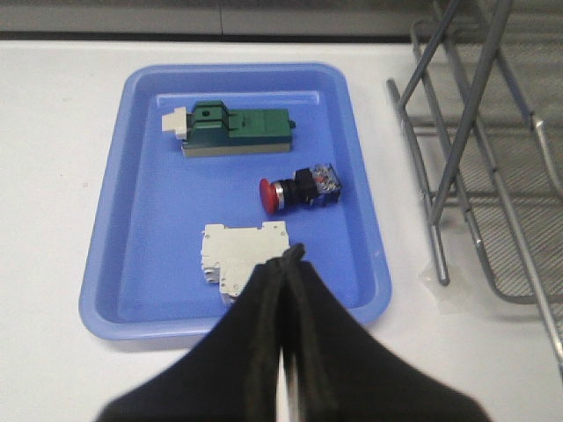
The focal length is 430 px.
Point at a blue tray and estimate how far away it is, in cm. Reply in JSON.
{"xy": [145, 289], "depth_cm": 39.0}
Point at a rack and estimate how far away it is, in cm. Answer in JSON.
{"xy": [495, 180], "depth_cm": 31.2}
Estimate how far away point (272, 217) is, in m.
0.437
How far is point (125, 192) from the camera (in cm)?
43.3
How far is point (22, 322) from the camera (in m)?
0.377
